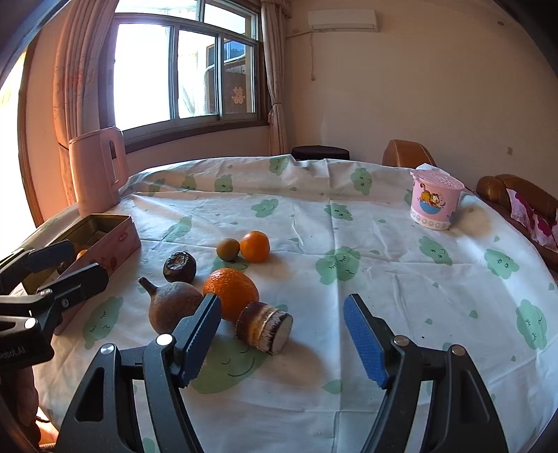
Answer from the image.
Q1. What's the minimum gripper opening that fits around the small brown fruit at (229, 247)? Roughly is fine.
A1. Side to side, the width of the small brown fruit at (229, 247) is about 3 cm.

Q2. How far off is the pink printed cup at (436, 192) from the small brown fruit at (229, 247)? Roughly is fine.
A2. Straight-line distance, the small brown fruit at (229, 247) to the pink printed cup at (436, 192): 32 cm.

